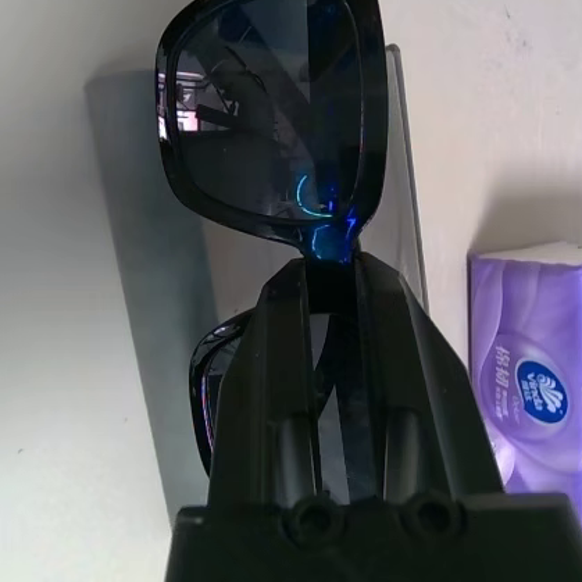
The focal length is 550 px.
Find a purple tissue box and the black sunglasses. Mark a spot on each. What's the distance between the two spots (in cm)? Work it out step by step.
Purple tissue box: pixel (578, 382), depth ≈ 22.3 cm
Black sunglasses: pixel (271, 109), depth ≈ 12.5 cm
Difference in the image plane ≈ 15.0 cm
Depth difference = 22.3 - 12.5 = 9.8 cm
Straight-line distance = √(difference in the image plane² + depth difference²) = √(15.0² + 9.8²) = 17.9 cm
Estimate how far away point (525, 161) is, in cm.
29.6
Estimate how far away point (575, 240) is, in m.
0.325
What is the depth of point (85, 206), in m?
0.172
